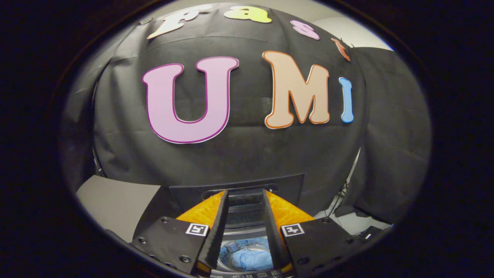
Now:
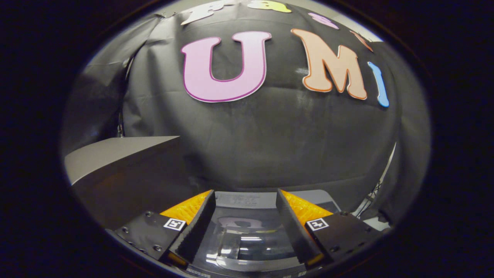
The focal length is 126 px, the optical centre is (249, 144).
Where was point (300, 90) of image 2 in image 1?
[262, 127]
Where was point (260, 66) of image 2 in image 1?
[223, 106]
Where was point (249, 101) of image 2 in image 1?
[214, 142]
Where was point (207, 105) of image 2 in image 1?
[175, 146]
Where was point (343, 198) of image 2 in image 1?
[309, 204]
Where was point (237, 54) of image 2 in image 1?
[201, 89]
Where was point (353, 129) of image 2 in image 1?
[312, 152]
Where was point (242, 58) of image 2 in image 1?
[206, 95]
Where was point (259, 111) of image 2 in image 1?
[224, 150]
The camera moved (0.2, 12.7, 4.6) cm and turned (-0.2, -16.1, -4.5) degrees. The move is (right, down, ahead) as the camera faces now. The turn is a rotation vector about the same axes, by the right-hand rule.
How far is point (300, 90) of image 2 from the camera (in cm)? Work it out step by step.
In image 1: (262, 127)
Lens distortion: too large to triangulate
Estimated depth ≈ 32.3 cm
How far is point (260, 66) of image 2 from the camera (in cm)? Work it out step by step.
In image 1: (223, 106)
Lens distortion: too large to triangulate
Estimated depth ≈ 29.9 cm
